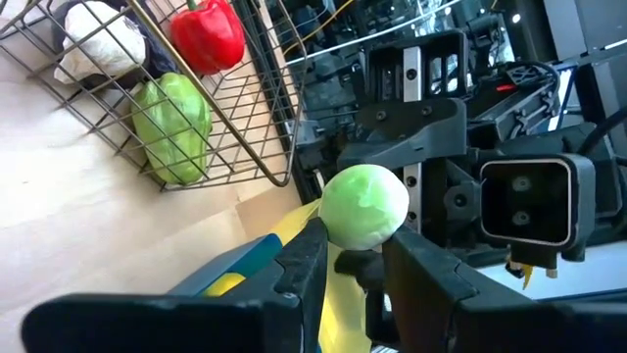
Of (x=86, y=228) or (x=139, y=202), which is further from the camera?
(x=139, y=202)

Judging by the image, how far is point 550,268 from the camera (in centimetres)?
16.5

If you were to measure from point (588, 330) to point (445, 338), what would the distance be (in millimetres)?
33

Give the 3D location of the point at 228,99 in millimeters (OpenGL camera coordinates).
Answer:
(-126, 116, -454)

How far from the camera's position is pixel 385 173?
0.348ft

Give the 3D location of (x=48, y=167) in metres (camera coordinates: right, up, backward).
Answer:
(-0.185, 0.009, -0.216)

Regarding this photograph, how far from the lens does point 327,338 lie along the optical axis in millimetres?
516

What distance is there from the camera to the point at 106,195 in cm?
24.9

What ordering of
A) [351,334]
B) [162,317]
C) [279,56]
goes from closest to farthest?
[162,317] → [351,334] → [279,56]

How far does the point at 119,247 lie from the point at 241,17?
0.471 meters

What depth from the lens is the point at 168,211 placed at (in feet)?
0.988

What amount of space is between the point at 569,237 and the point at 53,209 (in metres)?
0.310

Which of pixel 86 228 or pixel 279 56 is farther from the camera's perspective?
pixel 279 56

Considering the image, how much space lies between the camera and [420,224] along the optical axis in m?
0.185

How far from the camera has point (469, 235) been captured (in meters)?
0.187

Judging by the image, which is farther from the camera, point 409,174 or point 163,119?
point 163,119

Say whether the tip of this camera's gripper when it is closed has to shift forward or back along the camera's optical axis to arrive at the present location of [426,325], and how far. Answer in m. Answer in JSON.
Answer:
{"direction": "back", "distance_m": 0.038}

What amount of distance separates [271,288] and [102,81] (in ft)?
0.824

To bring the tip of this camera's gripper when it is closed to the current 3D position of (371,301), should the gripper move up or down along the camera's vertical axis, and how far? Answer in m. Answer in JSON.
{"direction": "down", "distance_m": 0.058}

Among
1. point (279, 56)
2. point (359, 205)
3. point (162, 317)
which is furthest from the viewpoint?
point (279, 56)

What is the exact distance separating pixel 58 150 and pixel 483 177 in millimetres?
287

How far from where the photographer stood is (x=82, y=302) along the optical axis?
3.3cm

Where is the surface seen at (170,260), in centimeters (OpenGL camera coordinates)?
(-13.3, -7.3, -28.8)

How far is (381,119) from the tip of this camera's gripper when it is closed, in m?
0.091

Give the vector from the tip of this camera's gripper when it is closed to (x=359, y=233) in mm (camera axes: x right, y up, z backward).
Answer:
(3, 2, 9)

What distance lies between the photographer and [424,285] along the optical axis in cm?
7.2
